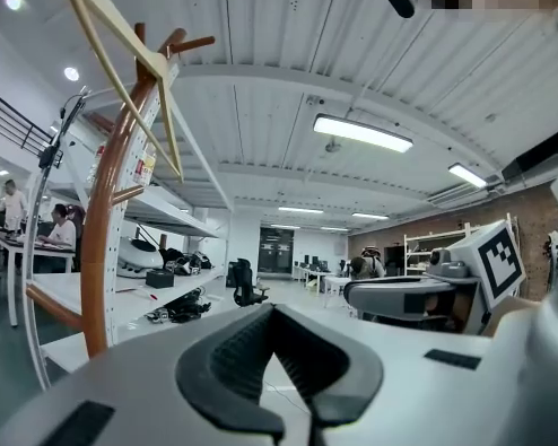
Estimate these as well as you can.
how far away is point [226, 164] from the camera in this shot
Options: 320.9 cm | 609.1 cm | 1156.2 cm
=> 320.9 cm
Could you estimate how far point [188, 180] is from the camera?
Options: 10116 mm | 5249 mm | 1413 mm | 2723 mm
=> 1413 mm
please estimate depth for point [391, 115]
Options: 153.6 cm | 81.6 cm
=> 153.6 cm
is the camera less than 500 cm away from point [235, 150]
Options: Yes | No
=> Yes
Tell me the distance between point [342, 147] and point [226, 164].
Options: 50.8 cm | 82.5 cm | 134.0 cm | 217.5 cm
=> 217.5 cm
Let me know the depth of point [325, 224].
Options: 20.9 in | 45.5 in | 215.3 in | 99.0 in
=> 215.3 in
